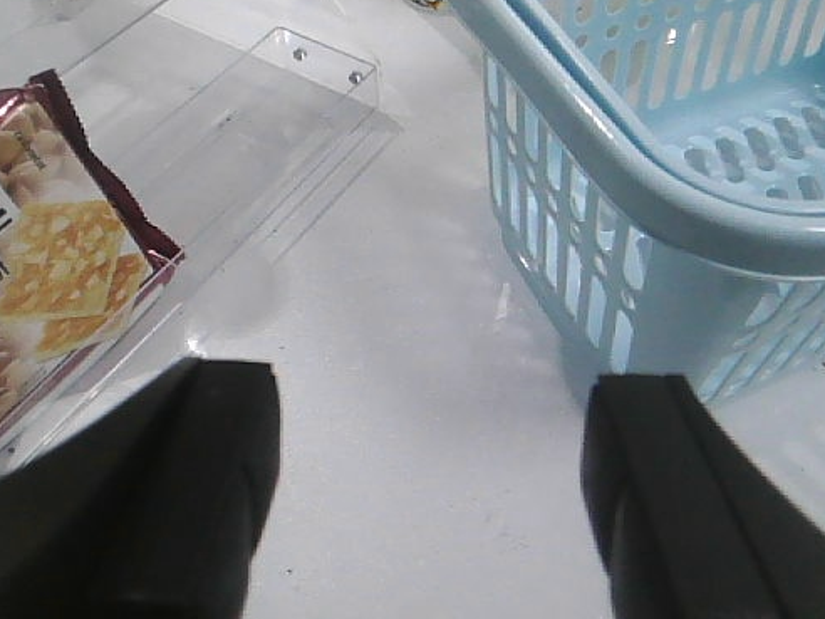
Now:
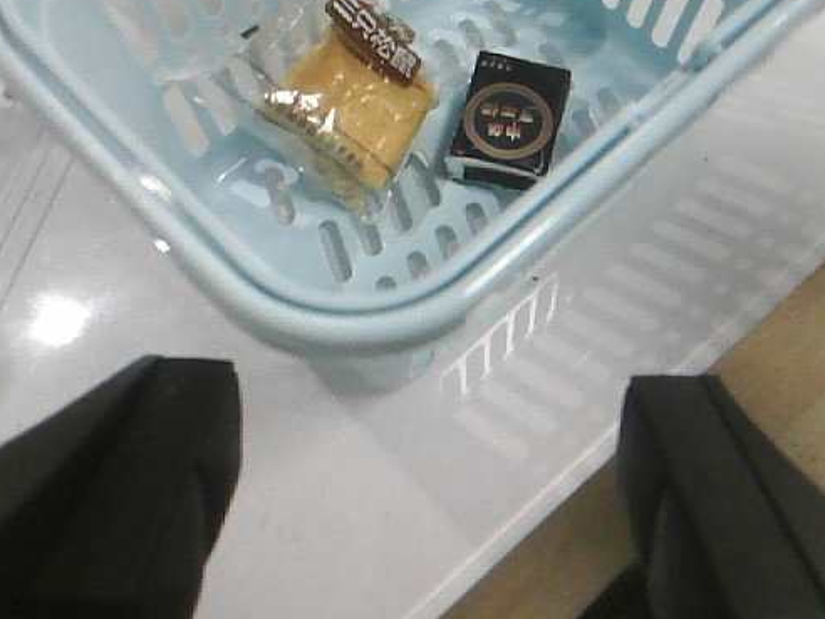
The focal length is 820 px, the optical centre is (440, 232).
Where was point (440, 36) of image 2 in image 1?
[752, 124]
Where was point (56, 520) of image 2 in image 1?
on the gripper
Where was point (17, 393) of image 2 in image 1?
[286, 322]
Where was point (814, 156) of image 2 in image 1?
out of view
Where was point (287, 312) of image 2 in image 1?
[696, 191]
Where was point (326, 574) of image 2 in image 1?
[547, 590]
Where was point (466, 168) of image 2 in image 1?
hidden
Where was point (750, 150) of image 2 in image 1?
out of view
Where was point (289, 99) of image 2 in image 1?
hidden
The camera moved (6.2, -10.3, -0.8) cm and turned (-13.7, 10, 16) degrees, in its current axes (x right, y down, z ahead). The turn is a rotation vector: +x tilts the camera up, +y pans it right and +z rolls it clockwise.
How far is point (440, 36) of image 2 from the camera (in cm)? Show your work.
Match in image 1: (752, 124)
Lens distortion: small
Without the rotation = (752, 124) rotated by (13.7, -10, -16) degrees = (545, -140)
Shift in y = -140 - 36 = -176 px
Pixels from centre = -140 - 232 = -372 px
Depth = (focal length * move down - pixels from centre * move ahead) / shift = (820 * (-10.3) - (-372) * (-0.8)) / (-176) = (-8446 - 297.6) / (-176) = -8743.6 / (-176) = 49.7 cm
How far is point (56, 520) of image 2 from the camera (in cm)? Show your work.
Match in image 1: it moves with the camera, so can't triangulate
Depth ~ 7.8 cm
